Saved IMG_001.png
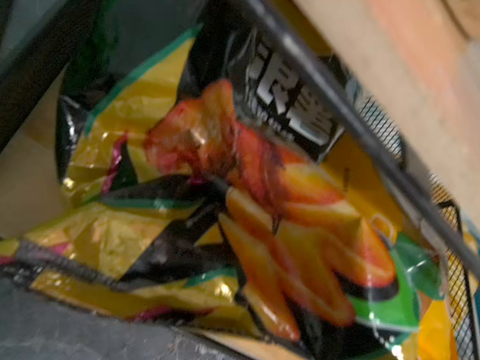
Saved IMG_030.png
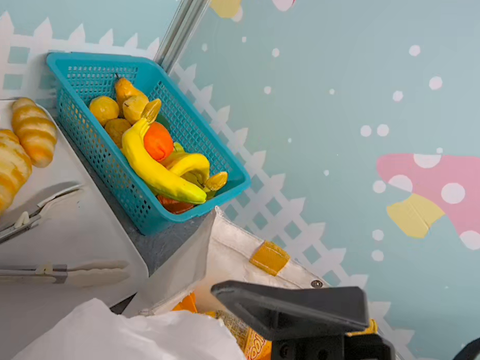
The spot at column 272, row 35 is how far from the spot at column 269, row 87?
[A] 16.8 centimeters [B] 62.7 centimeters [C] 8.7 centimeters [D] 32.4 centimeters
[C] 8.7 centimeters
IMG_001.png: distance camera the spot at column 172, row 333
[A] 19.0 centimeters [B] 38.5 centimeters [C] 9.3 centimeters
[A] 19.0 centimeters
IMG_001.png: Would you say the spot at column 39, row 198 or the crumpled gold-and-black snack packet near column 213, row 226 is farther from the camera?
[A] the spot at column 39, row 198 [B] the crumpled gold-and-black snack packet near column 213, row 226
[A] the spot at column 39, row 198
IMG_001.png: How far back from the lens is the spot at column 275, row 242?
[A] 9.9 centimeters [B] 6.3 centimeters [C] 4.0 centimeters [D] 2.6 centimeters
[A] 9.9 centimeters
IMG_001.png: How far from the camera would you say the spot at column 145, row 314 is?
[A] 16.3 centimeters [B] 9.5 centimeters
[B] 9.5 centimeters
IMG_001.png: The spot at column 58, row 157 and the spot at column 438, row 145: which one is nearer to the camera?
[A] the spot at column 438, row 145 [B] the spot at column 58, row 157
[A] the spot at column 438, row 145
